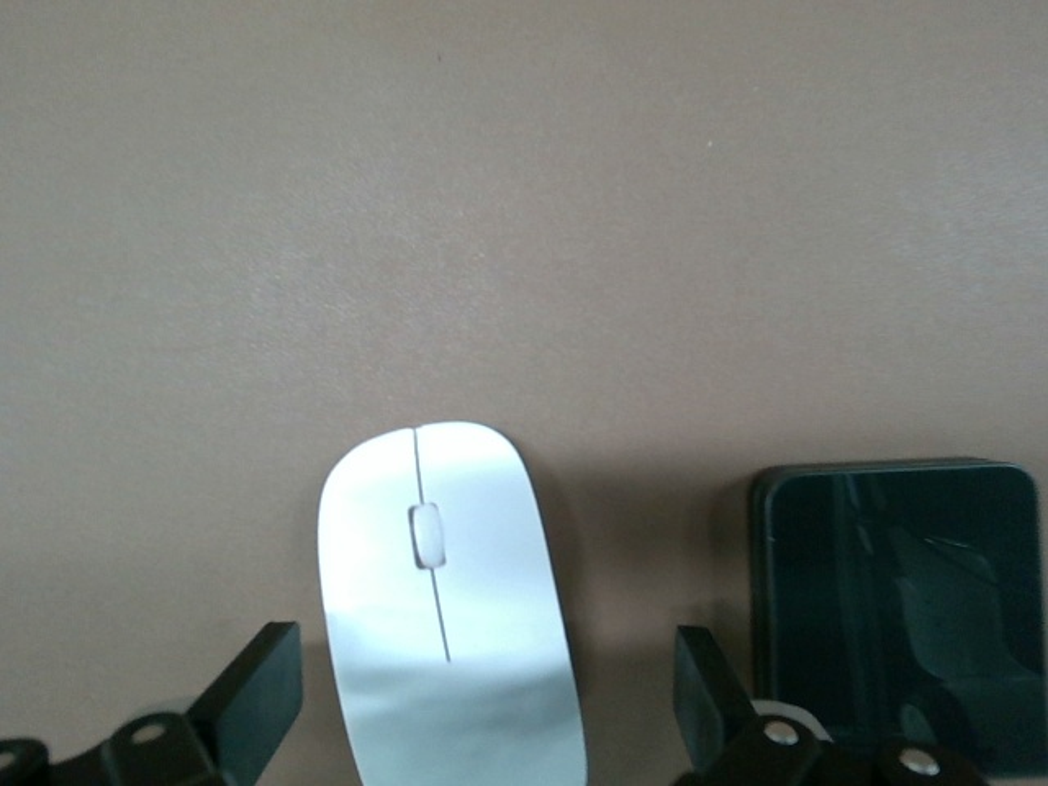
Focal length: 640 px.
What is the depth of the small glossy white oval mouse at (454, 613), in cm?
16.2
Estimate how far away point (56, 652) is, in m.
0.175
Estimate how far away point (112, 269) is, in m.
0.174
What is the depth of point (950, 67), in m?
0.174
